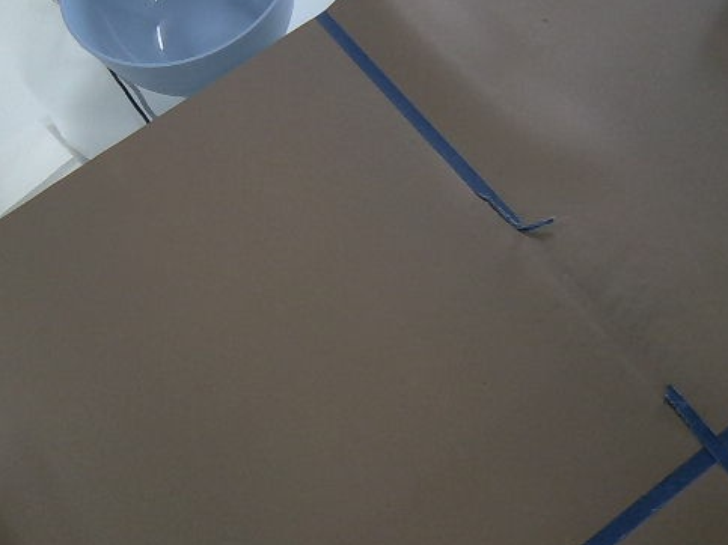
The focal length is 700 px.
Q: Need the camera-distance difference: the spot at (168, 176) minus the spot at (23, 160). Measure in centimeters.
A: -13.5 cm
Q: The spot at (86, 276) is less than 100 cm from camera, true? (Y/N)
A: Y
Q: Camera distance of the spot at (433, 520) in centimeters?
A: 38.4 cm
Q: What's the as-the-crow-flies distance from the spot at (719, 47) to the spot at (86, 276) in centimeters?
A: 45.3 cm
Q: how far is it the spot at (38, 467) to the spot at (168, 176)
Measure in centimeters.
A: 20.5 cm
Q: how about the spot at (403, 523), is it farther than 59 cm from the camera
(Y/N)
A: N
